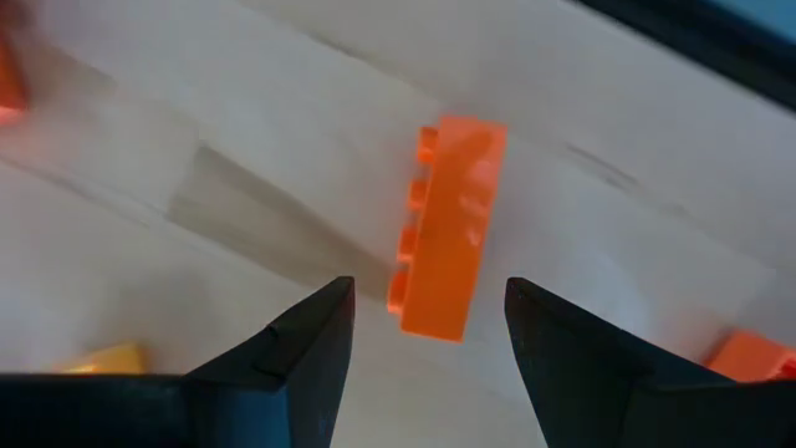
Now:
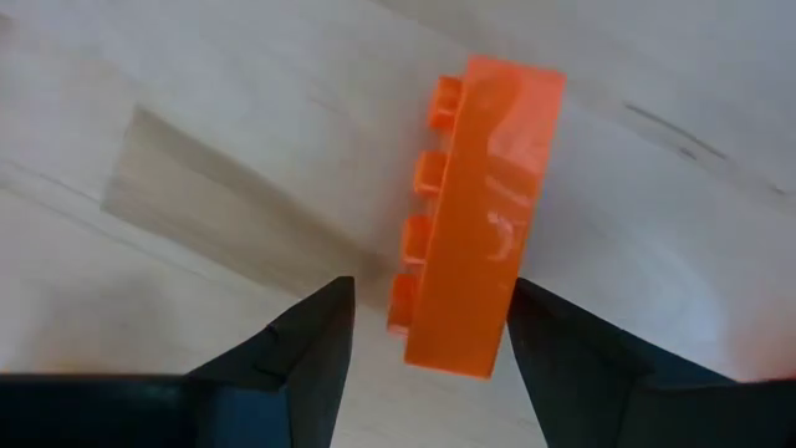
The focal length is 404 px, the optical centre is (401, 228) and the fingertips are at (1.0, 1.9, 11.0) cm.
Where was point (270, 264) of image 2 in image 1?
[293, 261]
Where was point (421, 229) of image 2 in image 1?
[410, 234]
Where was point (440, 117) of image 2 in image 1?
[425, 154]
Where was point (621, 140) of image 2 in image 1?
[561, 169]
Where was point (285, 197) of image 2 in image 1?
[307, 210]
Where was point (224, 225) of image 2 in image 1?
[259, 232]
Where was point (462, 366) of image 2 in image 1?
[443, 333]
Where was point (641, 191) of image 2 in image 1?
[577, 207]
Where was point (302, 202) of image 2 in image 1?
[320, 214]
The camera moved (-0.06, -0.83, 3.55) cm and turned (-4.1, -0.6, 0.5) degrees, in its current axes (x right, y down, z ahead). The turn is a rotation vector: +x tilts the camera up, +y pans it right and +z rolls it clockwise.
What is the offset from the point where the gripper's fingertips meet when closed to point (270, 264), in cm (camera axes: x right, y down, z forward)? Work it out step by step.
Same point in image 1: (293, 261)
Lens distortion: small
Without the rotation = (293, 261) rotated by (4.1, 0.6, -0.5) degrees = (298, 233)
Shift in y = 233 - 264 = -31 px
Pixels from centre = 233 - 228 = 5 px
Depth = (focal length * move down - pixels from centre * move ahead) / shift = (404 * (-0.83) - 5 * 3.55) / (-31) = (-335.32 - 17.75) / (-31) = -353.07 / (-31) = 11.4 cm
Right of the camera = (x - centre x) * depth / focal length = (270 - 401) * 11.4 / 404 = -3.7 cm
Down from the camera = (y - centre y) * depth / focal length = (264 - 228) * 11.4 / 404 = 1.0 cm
From the fingertips = (right, down, depth) - fingertips = (-3.7, 1.0, 11.4) - (1.0, 1.9, 11.0) = (-4.7, -0.9, 0.4) cm
Would the fingertips close on that exact spot? maybe
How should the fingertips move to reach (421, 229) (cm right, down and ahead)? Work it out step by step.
Same point in image 1: (410, 234)
Lens distortion: small
Without the rotation = (410, 234) rotated by (4.1, 0.6, -0.5) degrees = (414, 205)
Shift in y = 205 - 229 = -24 px
Pixels from centre = 205 - 228 = -23 px
Depth = (focal length * move down - pixels from centre * move ahead) / shift = (404 * (-0.83) - (-23) * 3.55) / (-24) = (-335.32 - (-81.65)) / (-24) = -253.67 / (-24) = 10.6 cm
Right of the camera = (x - centre x) * depth / focal length = (421 - 401) * 10.6 / 404 = 0.5 cm
Down from the camera = (y - centre y) * depth / focal length = (229 - 228) * 10.6 / 404 = 0.0 cm
From the fingertips = (right, down, depth) - fingertips = (0.5, 0.0, 10.6) - (1.0, 1.9, 11.0) = (-0.5, -1.9, -0.4) cm
Would the fingertips close on that exact spot? no
